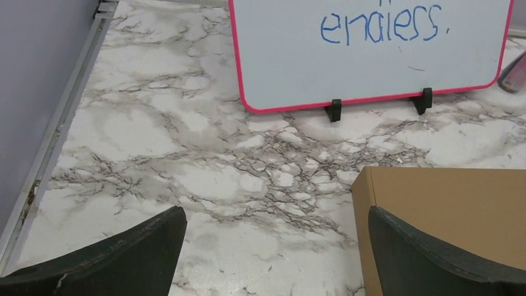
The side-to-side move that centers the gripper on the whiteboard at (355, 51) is 0.101m to the right.
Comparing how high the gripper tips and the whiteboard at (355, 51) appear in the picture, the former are lower.
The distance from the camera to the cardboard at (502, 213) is 0.355m.
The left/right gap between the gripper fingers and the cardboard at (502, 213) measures 0.254m to the right.
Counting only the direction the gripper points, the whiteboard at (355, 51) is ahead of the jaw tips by 0.325m.
